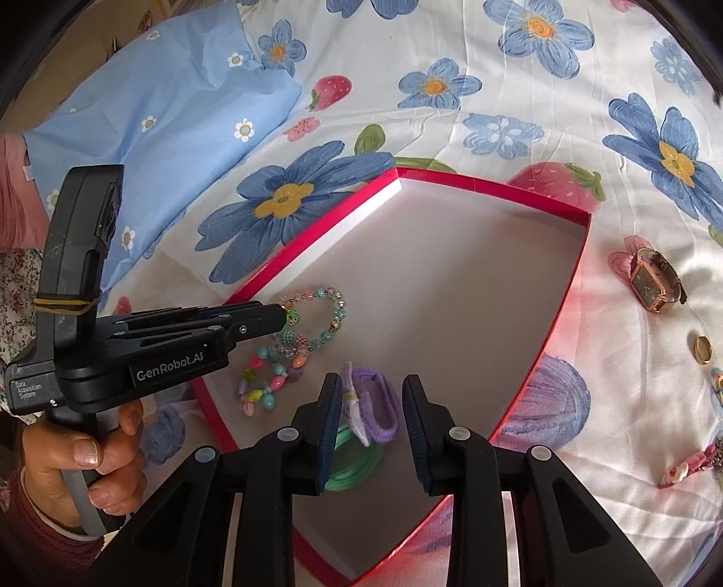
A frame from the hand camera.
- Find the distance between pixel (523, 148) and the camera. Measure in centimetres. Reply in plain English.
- Seen from the camera, pixel (523, 148) lies at a depth of 27.1 centimeters.
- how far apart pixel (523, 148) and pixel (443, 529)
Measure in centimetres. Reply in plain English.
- In the real scene, pixel (523, 148) and pixel (443, 529) are separated by 39.2 centimeters, point to point.
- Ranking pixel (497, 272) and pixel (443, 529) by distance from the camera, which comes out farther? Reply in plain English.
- Of pixel (497, 272) and pixel (443, 529), the more distant from the viewpoint is pixel (497, 272).
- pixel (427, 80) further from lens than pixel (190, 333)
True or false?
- True
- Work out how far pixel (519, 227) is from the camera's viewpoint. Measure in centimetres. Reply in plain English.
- The range from the camera to pixel (519, 227) is 20.1 centimeters.
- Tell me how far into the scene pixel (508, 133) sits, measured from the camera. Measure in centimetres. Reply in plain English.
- Pixel (508, 133) is at a depth of 28.1 centimeters.
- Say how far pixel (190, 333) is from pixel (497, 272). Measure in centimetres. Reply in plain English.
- The Euclidean distance from pixel (190, 333) to pixel (497, 272) measures 19.1 centimeters.
